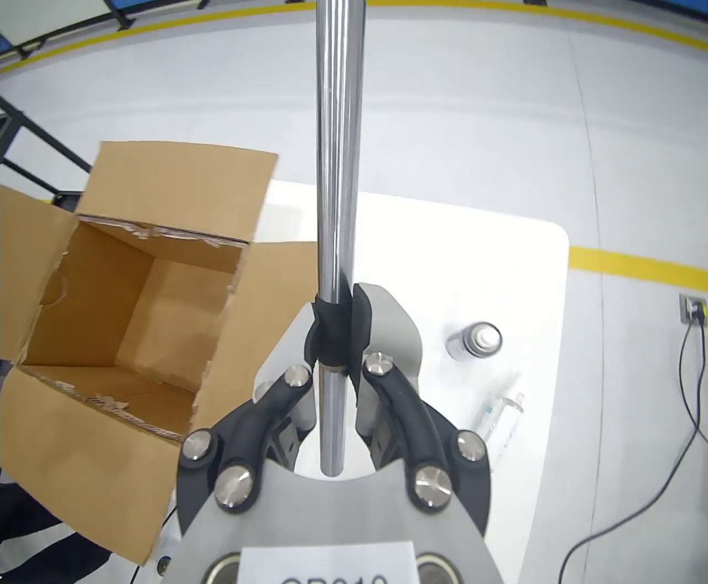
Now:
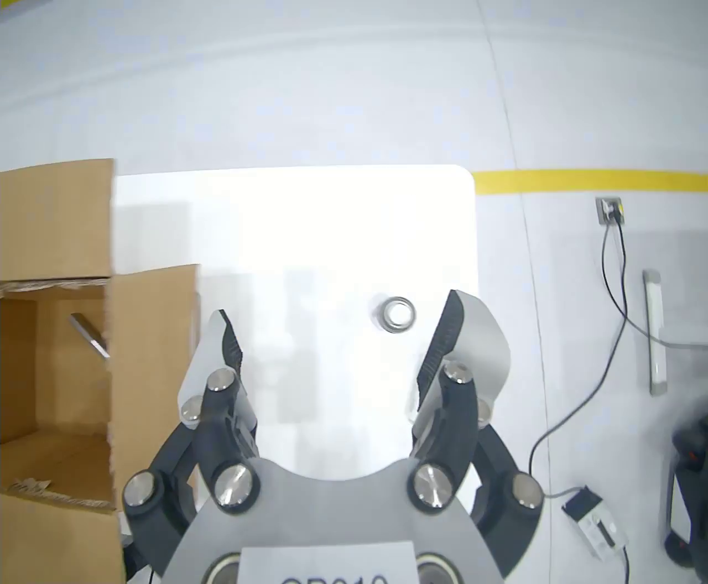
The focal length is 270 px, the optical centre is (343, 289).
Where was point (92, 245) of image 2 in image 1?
[242, 215]
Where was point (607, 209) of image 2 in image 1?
[691, 308]
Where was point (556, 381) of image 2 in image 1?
[610, 482]
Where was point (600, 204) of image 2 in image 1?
[684, 301]
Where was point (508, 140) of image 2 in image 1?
[591, 217]
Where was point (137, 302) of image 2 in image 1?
[267, 266]
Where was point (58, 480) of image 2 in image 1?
[133, 410]
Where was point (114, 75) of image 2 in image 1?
[244, 102]
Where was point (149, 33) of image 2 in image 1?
[280, 74]
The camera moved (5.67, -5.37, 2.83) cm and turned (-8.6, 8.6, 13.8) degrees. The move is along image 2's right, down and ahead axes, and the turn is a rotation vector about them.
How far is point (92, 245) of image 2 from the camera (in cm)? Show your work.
In image 1: (242, 215)
Lens distortion: too large to triangulate
Depth by eye: about 25.7 cm
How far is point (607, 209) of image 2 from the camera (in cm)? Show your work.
In image 1: (691, 308)
Lens distortion: too large to triangulate
Depth by eye: about 100.2 cm
